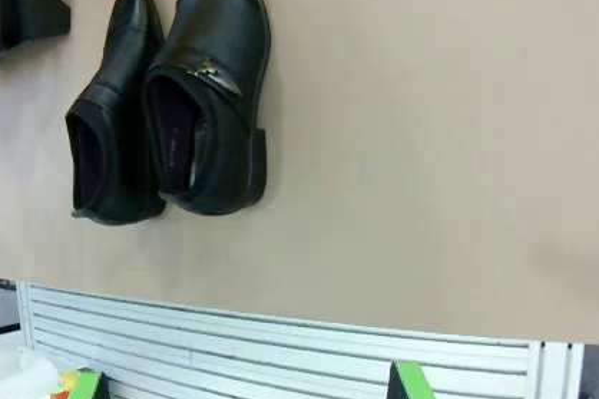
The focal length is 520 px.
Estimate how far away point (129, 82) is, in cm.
50.5
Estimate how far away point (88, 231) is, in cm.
66.1
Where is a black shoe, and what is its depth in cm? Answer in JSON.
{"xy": [204, 79], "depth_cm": 41.3}
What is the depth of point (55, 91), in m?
0.681
